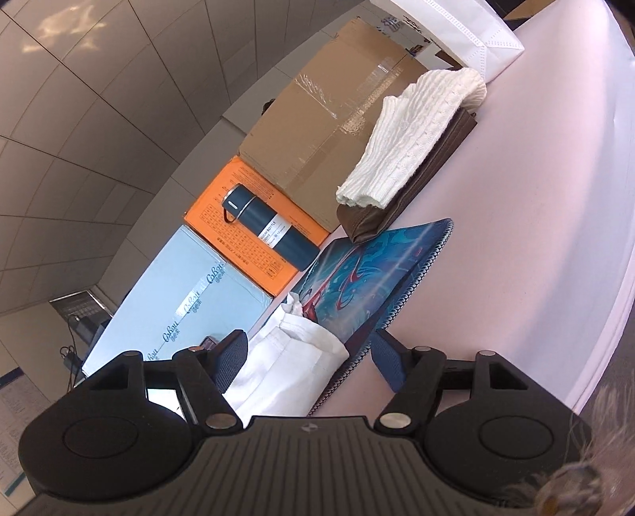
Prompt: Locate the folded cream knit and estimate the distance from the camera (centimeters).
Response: (412, 131), 28 centimetres

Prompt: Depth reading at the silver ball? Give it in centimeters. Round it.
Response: I don't see any silver ball in this image.

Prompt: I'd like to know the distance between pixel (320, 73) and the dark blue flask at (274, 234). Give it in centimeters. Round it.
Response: 35 centimetres.

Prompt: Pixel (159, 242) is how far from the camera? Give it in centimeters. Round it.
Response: 401 centimetres.

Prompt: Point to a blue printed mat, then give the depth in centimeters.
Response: (380, 266), 26 centimetres

